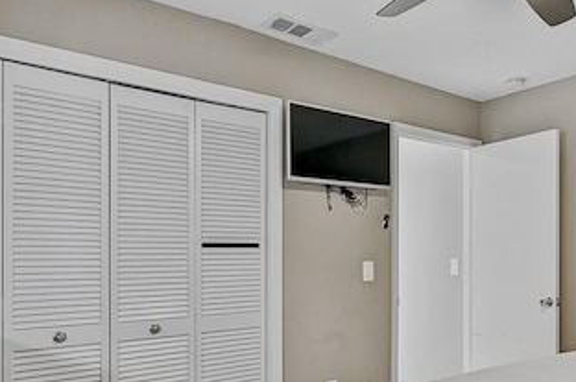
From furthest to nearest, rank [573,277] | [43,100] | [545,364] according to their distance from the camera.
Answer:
[573,277]
[43,100]
[545,364]

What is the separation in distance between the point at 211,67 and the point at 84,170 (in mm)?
804

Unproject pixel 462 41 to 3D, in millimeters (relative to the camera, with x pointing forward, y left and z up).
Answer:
(2927, -968, 823)

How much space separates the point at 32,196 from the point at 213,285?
2.79 feet

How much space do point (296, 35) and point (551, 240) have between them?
194cm

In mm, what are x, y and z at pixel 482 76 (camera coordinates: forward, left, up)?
(3445, -1286, 757)

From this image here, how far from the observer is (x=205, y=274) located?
2801 mm

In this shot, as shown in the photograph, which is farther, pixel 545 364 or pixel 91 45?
pixel 91 45

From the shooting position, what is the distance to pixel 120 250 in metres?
2.62

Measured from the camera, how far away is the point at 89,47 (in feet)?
8.74

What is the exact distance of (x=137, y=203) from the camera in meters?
2.67

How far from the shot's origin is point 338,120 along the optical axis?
3236 millimetres

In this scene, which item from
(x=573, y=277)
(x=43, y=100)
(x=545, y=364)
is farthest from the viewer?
(x=573, y=277)

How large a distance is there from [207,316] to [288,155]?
96cm

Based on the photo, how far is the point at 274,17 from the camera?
285cm

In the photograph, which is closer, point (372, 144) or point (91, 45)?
point (91, 45)

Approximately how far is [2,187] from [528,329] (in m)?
2.90

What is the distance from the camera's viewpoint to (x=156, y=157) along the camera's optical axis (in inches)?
108

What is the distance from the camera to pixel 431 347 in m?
4.08

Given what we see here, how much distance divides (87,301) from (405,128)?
211 cm

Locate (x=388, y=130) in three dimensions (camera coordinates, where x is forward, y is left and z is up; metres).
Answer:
(3.45, -0.66, 0.39)

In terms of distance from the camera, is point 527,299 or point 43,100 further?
point 527,299

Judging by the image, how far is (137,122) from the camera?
107 inches
